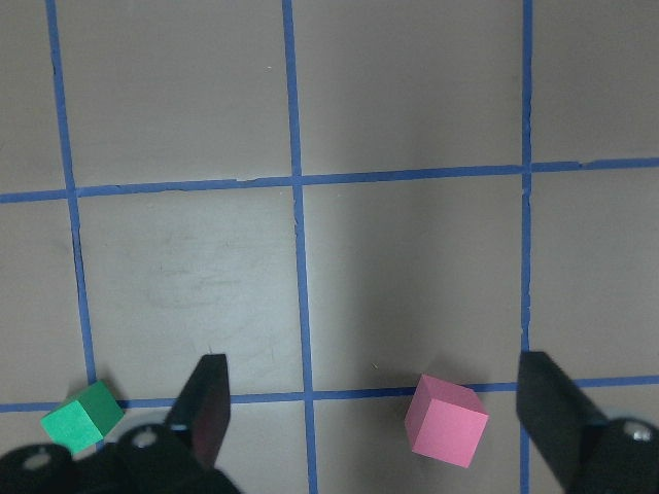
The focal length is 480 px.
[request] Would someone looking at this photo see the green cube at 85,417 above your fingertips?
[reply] no
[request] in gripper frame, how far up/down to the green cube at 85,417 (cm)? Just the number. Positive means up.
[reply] -20.3
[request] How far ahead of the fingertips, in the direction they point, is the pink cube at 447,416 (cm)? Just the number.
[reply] 27.9
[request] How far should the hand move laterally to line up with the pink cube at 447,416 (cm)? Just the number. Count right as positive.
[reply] 8.9
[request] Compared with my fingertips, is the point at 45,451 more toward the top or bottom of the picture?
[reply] bottom
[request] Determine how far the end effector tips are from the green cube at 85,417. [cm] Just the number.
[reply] 45.0
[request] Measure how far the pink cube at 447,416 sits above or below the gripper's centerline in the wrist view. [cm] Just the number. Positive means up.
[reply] -18.9
